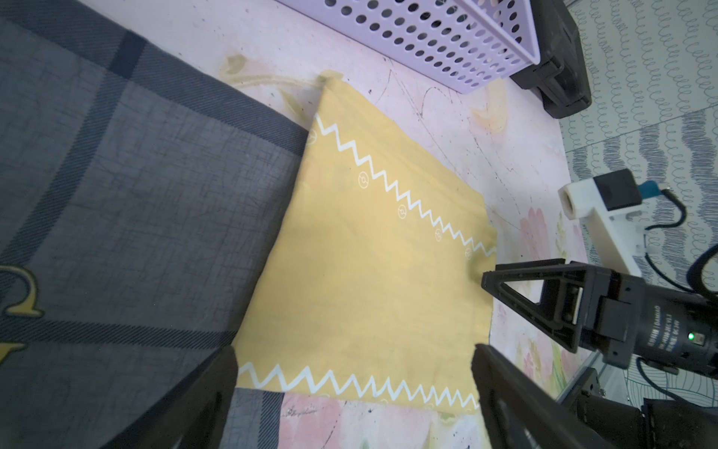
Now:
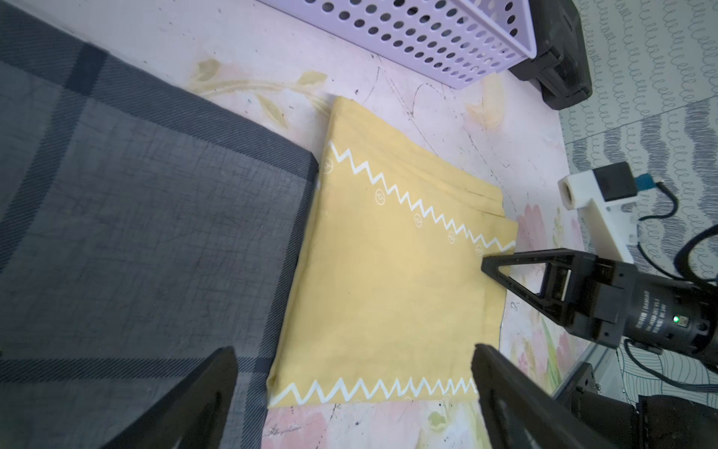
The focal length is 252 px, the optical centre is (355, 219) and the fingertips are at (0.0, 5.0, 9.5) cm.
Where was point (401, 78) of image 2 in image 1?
[411, 81]
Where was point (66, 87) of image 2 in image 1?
[110, 70]
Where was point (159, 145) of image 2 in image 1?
[189, 128]
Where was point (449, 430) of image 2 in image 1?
[458, 424]
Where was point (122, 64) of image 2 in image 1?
[158, 51]
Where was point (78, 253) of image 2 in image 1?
[114, 224]
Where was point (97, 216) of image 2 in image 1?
[132, 191]
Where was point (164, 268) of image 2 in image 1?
[191, 243]
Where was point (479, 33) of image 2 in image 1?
[486, 39]
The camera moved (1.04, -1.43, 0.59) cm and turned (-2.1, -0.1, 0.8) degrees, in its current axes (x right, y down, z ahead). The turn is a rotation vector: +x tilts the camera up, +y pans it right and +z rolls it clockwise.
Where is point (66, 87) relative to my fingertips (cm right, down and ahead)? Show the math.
Match in image 1: (110, 70)
Lens distortion: small
Corrected for the turn = (110, 70) rotated by (2.1, 0.1, -0.8) degrees = (103, 61)
Disparity in x = 103 - 66 = 37 px
Pixels from centre = 103 - 355 = -252 px
Depth = (focal length * move right - pixels from centre * move ahead) / disparity = (252 * 1.04 - (-252) * 0.59) / 37 = (262.08 - (-148.68)) / 37 = 410.76 / 37 = 11.1 cm
Right of the camera ~ -12.7 cm
Down from the camera ~ -5.4 cm
From the fingertips = (right, down, depth) - fingertips = (-12.7, -5.4, 11.1) - (0.0, 5.0, 9.5) = (-12.7, -10.4, 1.6) cm
Is that point where the fingertips would close? no
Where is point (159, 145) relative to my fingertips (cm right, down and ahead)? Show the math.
Match in image 1: (189, 128)
Lens distortion: small
Corrected for the turn = (189, 128) rotated by (2.1, 0.1, -0.8) degrees = (186, 120)
Disparity in x = 186 - 159 = 27 px
Pixels from centre = 186 - 355 = -169 px
Depth = (focal length * move right - pixels from centre * move ahead) / disparity = (252 * 1.04 - (-169) * 0.59) / 27 = (262.08 - (-99.71)) / 27 = 361.79 / 27 = 13.4 cm
Right of the camera ~ -10.4 cm
Down from the camera ~ -3.6 cm
From the fingertips = (right, down, depth) - fingertips = (-10.4, -3.6, 13.4) - (0.0, 5.0, 9.5) = (-10.4, -8.6, 3.9) cm
Is that point where the fingertips would close? no
